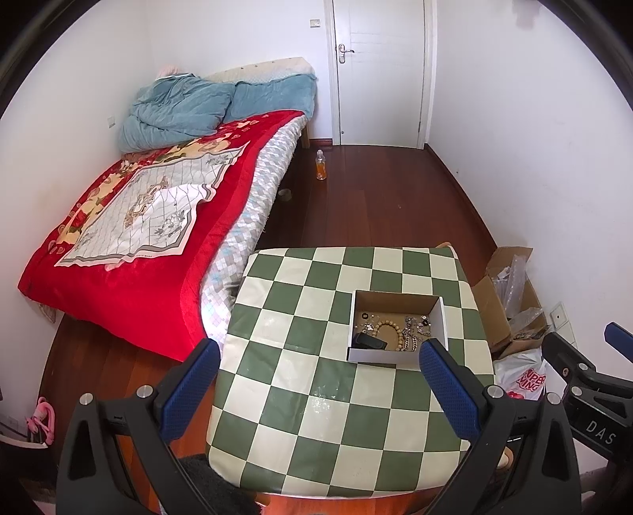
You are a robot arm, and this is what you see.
please estimate depth for the red cover at (142, 294)
Reply in plain English. 0.52 metres, roughly.
please estimate depth for the spot at pixel (256, 240)
Reply in plain English. 0.75 metres, roughly.
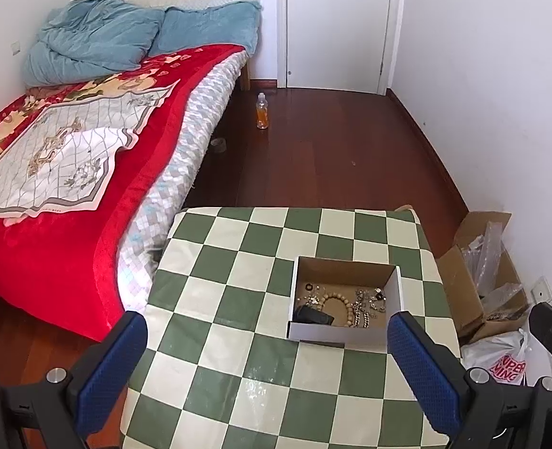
please estimate depth for the checked table at (264, 381)
Reply in plain English. 0.41 metres, roughly.
please estimate depth for the spot at pixel (60, 357)
Reply in plain English. 0.77 metres, roughly.
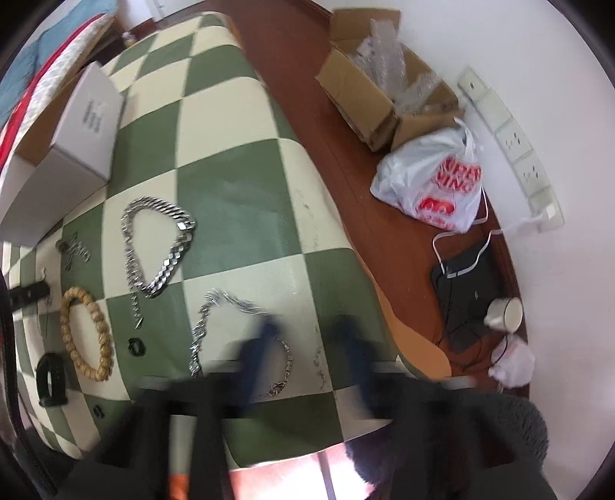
please estimate depth for the plastic bag at (434, 184)
Reply in plain English. 0.45 metres, roughly.
please estimate depth for the cardboard box at (376, 95)
Reply in plain English. 0.44 metres, roughly.
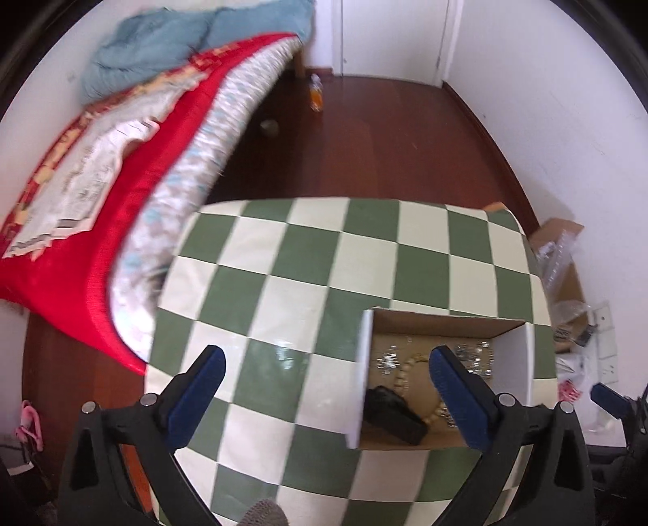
please estimate depth for the orange bottle at (316, 95)
Reply in plain English. 1.18 metres, roughly.
please estimate depth for the open cardboard box at (446, 322)
Reply in plain English. 0.22 metres, roughly.
